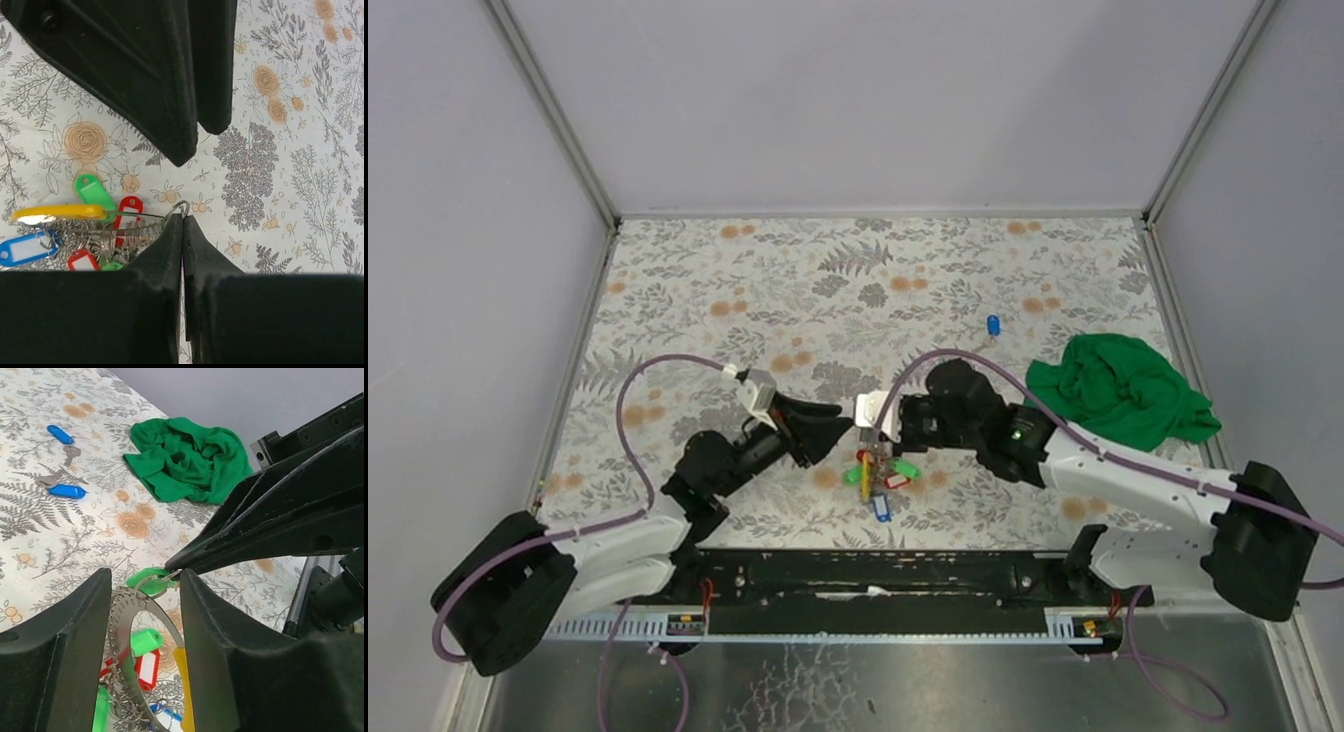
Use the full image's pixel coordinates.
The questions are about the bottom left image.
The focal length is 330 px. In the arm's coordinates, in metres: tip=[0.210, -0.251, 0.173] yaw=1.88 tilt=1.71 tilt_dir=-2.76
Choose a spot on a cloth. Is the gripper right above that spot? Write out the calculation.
Cloth: at (189, 459)
Spot straight below the gripper: (51, 704)
Error right in the image ≈ 0.124 m
Error up in the image ≈ 0.380 m
Image right, in the arm's axes = (cos(yaw), sin(yaw)) = (cos(1.88), sin(1.88)) = (-0.304, 0.953)
Image up, in the arm's axes = (-sin(yaw), cos(yaw)) = (-0.953, -0.304)
Move = error right × image right + error up × image up = 0.124 × (-0.304, 0.953) + 0.380 × (-0.953, -0.304) = (-0.400, 0.003) m
Goal = tip + move = (0.210, -0.251) + (-0.400, 0.003) = (-0.190, -0.248) m
Length of the move = √((-0.400)² + 0.003²) = 0.400 m
Lined up (within 0.02 m)? 0.400 ≥ 0.02, so no
